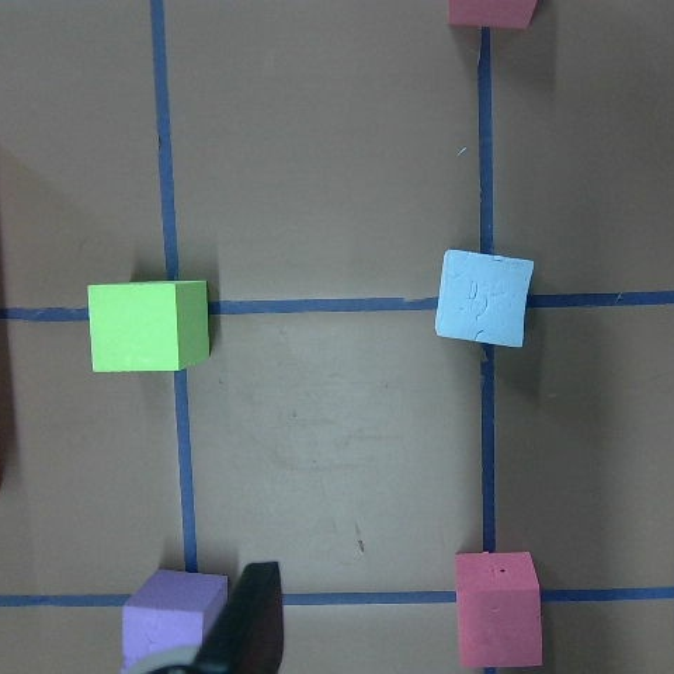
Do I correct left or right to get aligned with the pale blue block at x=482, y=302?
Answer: To line up with the pale blue block at x=482, y=302, the gripper must shift right.
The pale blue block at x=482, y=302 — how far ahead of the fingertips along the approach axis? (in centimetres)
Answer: Measured along the approach axis, the fingertips are short of the pale blue block at x=482, y=302 by 28.8 centimetres.
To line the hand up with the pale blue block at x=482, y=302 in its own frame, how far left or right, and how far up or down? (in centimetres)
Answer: The alignment correction needed for the pale blue block at x=482, y=302 in the end effector's frame is 2.4 centimetres to the right and 5.0 centimetres up.
